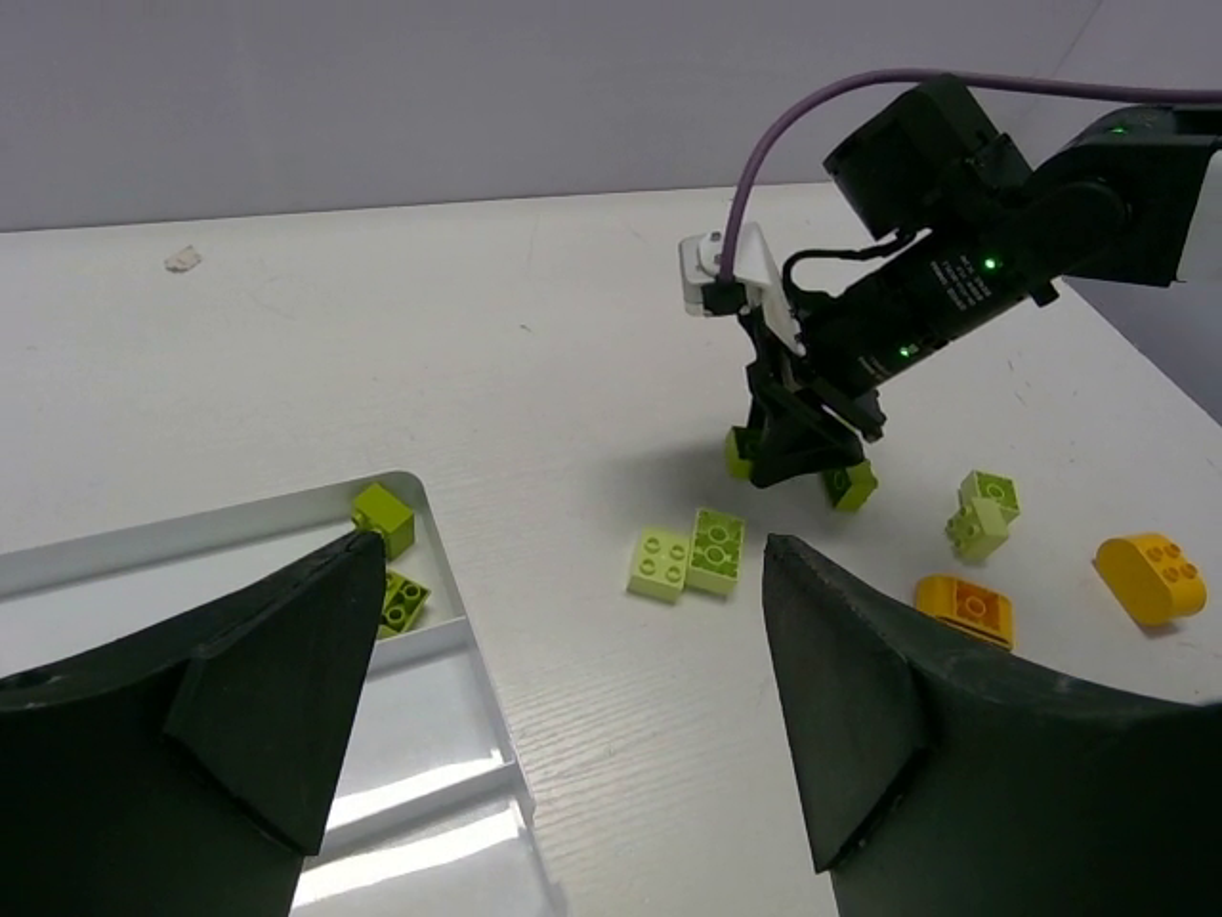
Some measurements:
how wide is the green brick @ (718, 533), more than 0.054 m? Write 1 for yes and 0 for no.
Answer:
0
Tell me the distance from the camera to the white tray.
Answer:
0.361 m
